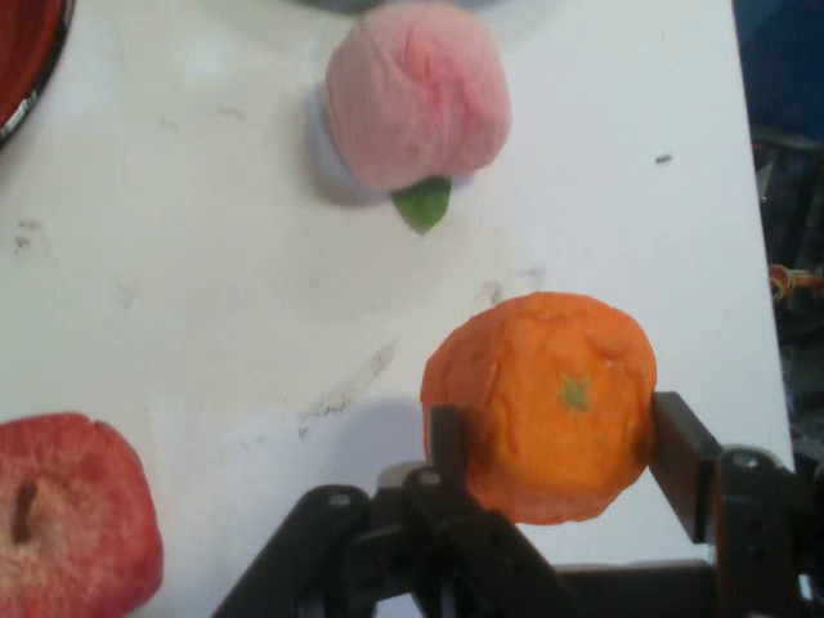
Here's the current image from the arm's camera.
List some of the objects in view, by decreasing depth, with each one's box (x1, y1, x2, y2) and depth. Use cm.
red bowl: [0, 0, 73, 147], 29.8 cm
pink peach: [326, 1, 511, 191], 27.7 cm
red apple: [0, 413, 164, 618], 20.9 cm

